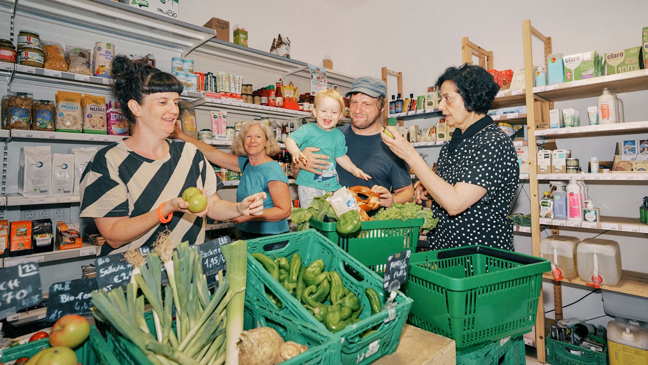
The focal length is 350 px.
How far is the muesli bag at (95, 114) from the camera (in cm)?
275.4
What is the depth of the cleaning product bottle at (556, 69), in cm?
337.1
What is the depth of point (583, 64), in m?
3.21
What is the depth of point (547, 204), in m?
3.41
